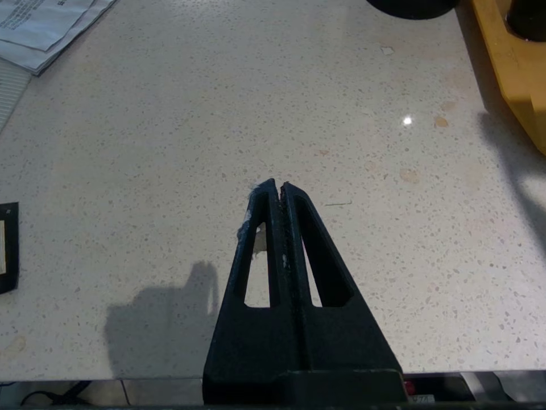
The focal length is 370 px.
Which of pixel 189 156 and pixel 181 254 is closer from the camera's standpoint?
pixel 181 254

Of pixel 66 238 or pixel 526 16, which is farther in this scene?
pixel 526 16

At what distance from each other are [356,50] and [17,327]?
0.458 meters

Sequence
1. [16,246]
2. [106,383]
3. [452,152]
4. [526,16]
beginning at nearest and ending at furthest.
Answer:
1. [106,383]
2. [16,246]
3. [452,152]
4. [526,16]

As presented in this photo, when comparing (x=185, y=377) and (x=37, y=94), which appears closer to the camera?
(x=185, y=377)

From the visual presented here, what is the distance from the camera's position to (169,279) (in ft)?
1.062

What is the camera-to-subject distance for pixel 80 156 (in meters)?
0.371

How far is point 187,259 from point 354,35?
337 mm

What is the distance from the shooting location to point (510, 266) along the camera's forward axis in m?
0.346

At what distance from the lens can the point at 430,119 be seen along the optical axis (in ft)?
1.342

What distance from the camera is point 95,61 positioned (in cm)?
42.5

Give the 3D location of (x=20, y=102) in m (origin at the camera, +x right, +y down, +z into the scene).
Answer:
(-0.290, -0.117, 0.398)

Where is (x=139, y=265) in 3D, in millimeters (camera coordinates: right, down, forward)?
(-124, 56, 328)

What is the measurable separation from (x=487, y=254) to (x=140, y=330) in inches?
12.51

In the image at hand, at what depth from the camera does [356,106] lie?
0.412m

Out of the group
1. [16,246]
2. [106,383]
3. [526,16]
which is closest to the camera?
[106,383]

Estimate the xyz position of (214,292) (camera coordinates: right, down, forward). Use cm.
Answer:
(-5.3, 7.8, 32.3)

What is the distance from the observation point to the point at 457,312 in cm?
32.6

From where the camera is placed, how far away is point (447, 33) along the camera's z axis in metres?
0.464

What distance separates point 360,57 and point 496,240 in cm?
24.7

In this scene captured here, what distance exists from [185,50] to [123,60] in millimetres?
76

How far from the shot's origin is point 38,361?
11.48 inches

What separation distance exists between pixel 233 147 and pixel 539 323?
0.317m
